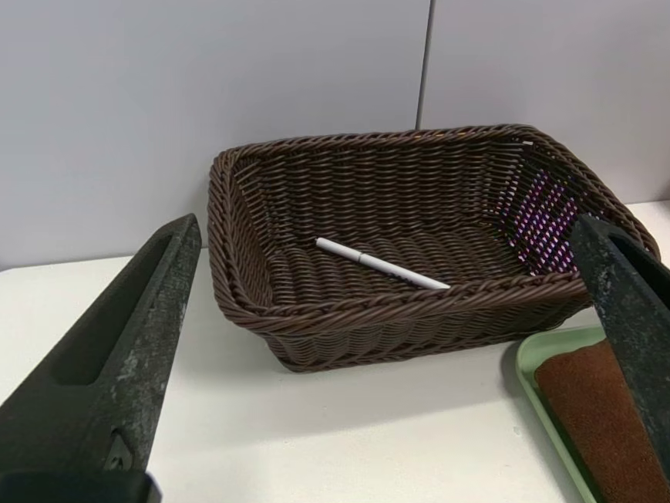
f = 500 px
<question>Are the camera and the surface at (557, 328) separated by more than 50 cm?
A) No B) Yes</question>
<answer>A)</answer>
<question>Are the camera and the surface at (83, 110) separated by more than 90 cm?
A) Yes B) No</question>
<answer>B)</answer>
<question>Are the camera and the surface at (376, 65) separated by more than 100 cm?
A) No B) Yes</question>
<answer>A)</answer>
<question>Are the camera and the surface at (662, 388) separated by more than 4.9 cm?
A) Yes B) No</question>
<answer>A)</answer>
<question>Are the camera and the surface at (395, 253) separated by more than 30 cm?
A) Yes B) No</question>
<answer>A)</answer>
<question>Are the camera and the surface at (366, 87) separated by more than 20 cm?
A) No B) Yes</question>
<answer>B)</answer>
